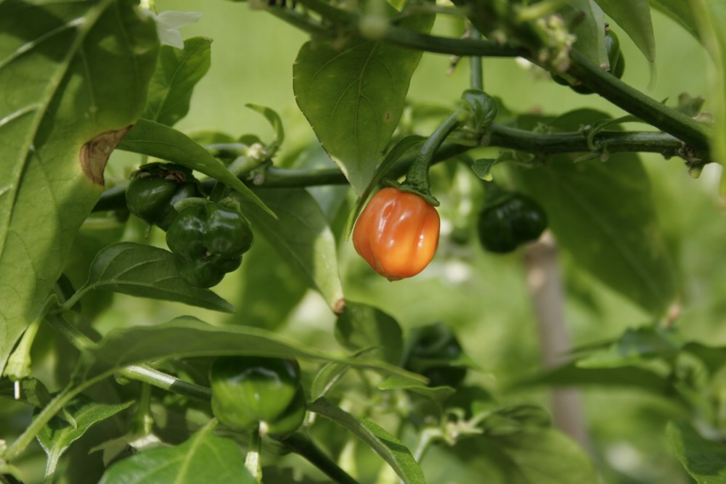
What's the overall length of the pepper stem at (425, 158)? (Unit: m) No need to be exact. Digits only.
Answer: 0.04
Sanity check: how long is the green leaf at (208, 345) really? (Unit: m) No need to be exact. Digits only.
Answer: 0.12
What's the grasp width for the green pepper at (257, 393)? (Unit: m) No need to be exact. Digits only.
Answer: 0.04
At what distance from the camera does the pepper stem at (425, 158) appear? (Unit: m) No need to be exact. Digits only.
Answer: 0.51
